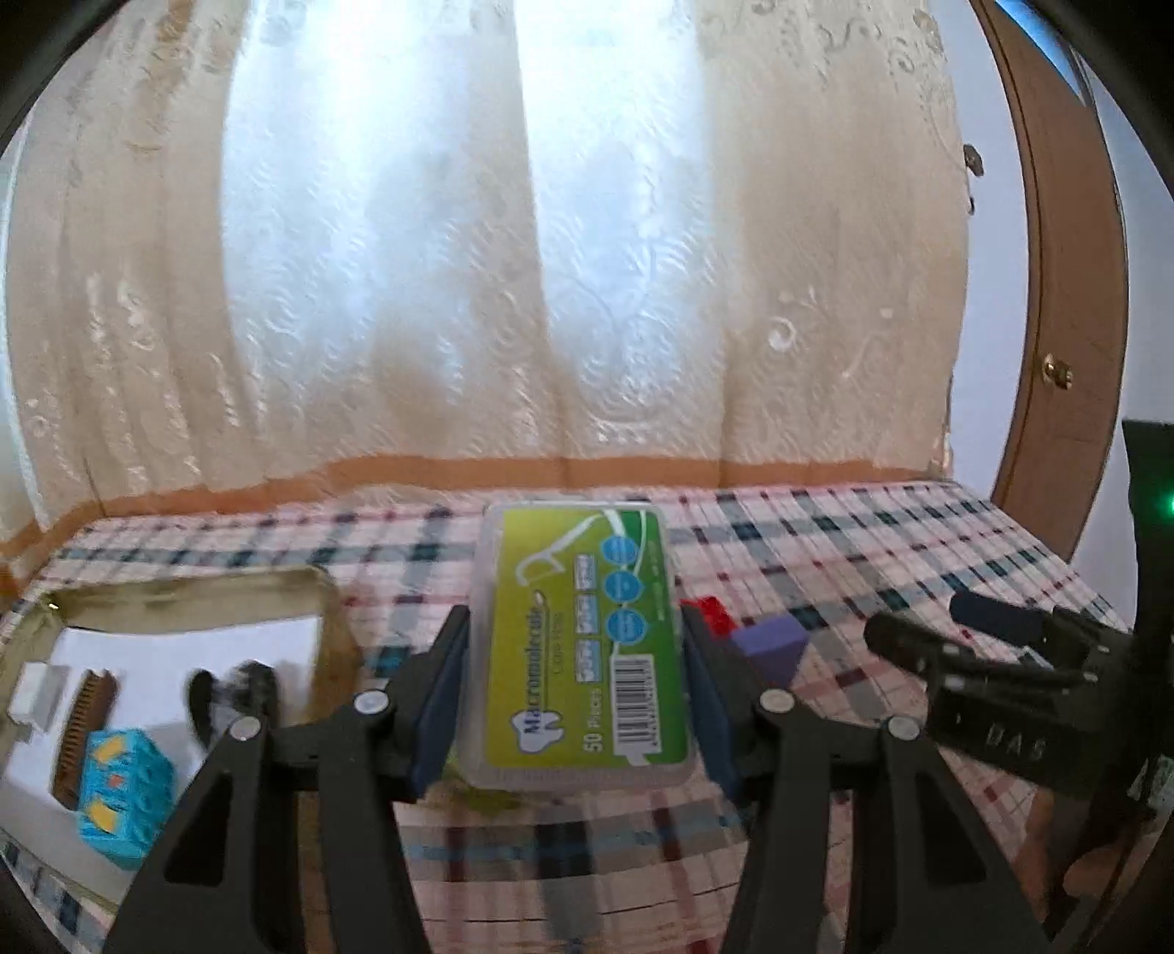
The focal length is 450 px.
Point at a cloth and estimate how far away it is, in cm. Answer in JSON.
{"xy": [633, 872], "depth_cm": 12.6}
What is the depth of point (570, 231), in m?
0.30
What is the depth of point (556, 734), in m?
0.09
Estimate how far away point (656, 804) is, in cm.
15.4
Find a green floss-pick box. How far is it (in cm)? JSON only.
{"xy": [572, 700], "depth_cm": 9.1}
